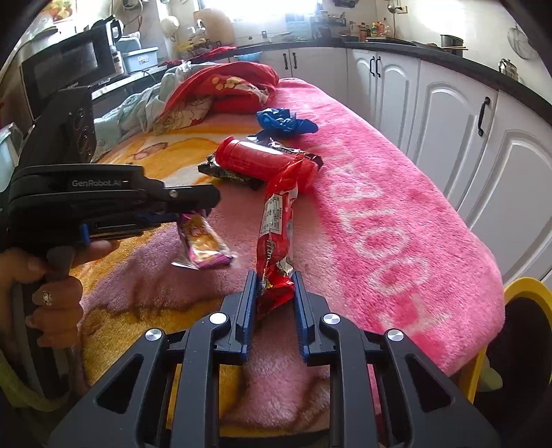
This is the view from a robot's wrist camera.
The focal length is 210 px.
Operator: What's the distance from my viewpoint to the spot at column 243, row 100, in millimetres?
Robot: 318 mm
Operator: What's the distance from my viewpoint to the spot at column 314, row 53, in millimetres?
Robot: 1093 mm
Operator: What's the distance from my viewpoint to the spot at column 158, row 323, in millimetres?
Robot: 117 mm
